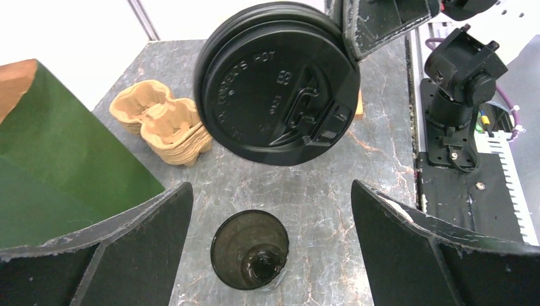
- What is the lateral distance, with direction, from the gripper tips to the lid at (277, 83)? (Unit: cm) Digits only. Use signs: + is right.
= 0.4
- fingertips to the lid at (277, 83), forward component along the gripper's axis only? (Unit: cm) Digits only.
= 2.8
